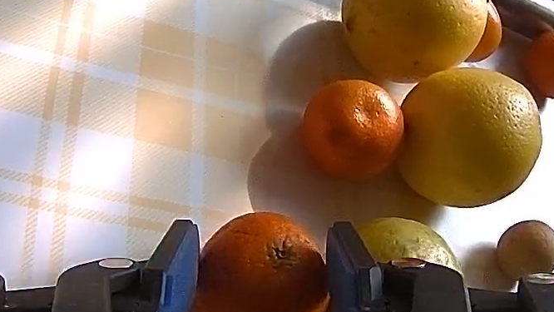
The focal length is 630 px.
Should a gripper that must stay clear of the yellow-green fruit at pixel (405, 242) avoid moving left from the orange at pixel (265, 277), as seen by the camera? no
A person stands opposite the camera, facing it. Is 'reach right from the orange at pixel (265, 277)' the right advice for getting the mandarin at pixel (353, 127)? no
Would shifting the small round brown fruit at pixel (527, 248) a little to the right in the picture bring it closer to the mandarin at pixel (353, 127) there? no
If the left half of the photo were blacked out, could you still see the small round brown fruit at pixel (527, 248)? yes
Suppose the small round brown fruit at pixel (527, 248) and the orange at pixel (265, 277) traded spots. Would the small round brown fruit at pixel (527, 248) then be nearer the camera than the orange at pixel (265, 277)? yes
